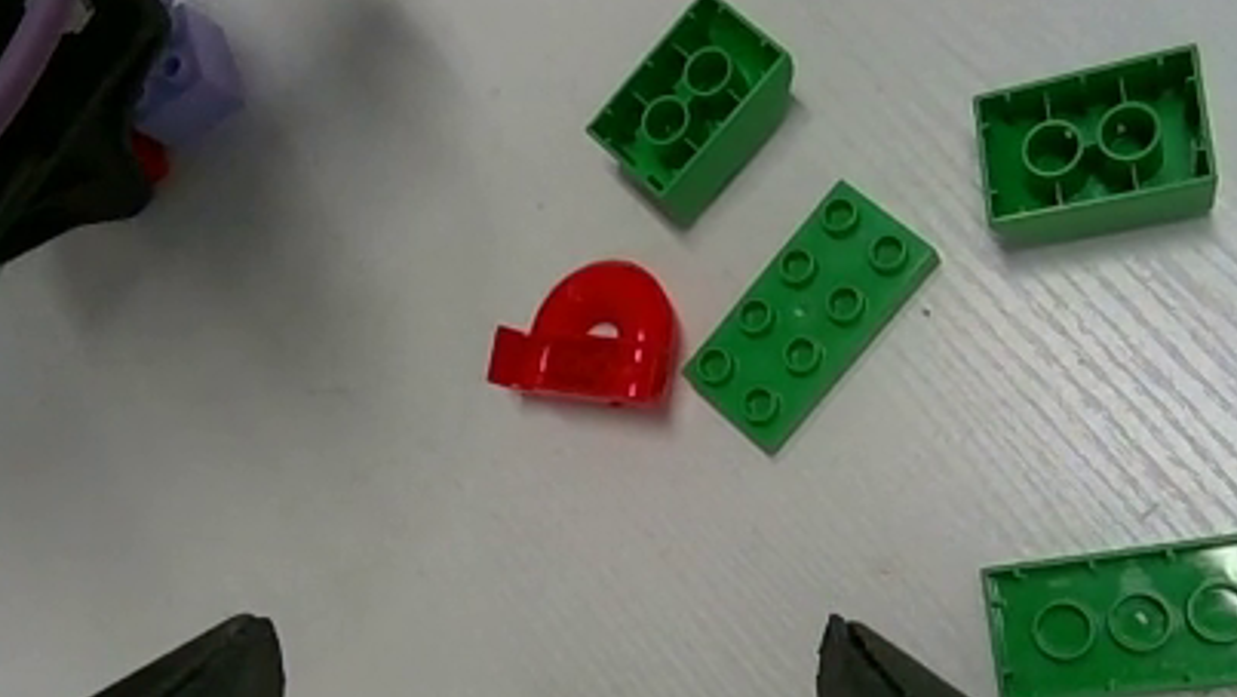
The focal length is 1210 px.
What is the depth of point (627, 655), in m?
0.320
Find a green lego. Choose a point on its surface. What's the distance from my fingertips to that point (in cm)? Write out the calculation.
Where the fingertips would meet: pixel (548, 646), depth ≈ 14.9 cm
Green lego: pixel (704, 102), depth ≈ 30.8 cm
Forward = object depth - fingertip depth = 30.8 - 14.9 = 15.9 cm
Right of the fingertips ≈ 3.3 cm
Down from the fingertips ≈ -12.2 cm
Straight-line distance = sqrt(forward^2 + right^2 + down^2) = sqrt(15.9^2 + 3.3^2 + (-12.2)^2) = 20.3 cm
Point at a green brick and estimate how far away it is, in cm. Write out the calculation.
Location: (854, 262)
Edges: (726, 414), (891, 220)
Size in pixels = sqrt((891 - 726)^2 + (414 - 220)^2) = 255 px
True size ≈ 6.2 cm
Depth = focal length * true size / size in pixels = 1210 * 6.2 / 255 = 29.4 cm
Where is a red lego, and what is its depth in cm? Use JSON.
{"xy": [560, 357], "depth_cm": 32.1}
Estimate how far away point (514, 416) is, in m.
0.342
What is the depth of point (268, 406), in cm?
37.9
